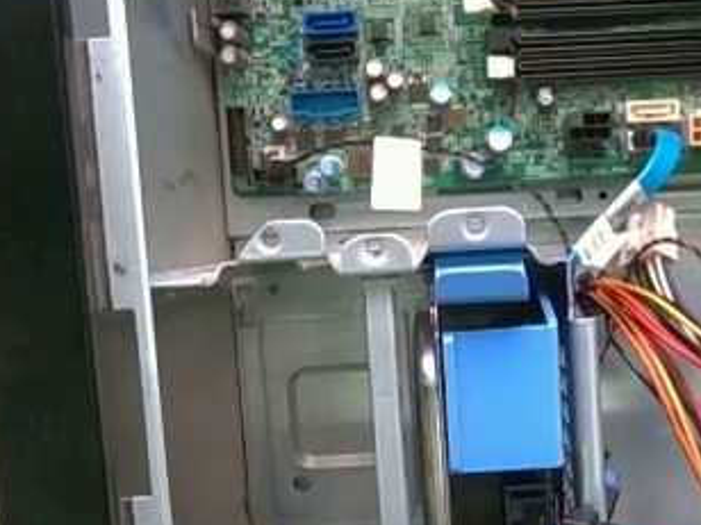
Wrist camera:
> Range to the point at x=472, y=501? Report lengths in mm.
Somewhere near 169 millimeters.
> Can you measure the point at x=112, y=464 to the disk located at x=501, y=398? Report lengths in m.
Roughly 0.068 meters.
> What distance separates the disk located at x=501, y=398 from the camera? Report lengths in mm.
Estimated at 163 millimeters.
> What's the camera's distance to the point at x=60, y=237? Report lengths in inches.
That's 6.1 inches.
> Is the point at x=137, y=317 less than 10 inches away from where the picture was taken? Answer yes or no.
Yes
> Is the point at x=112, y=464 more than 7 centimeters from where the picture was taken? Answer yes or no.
Yes
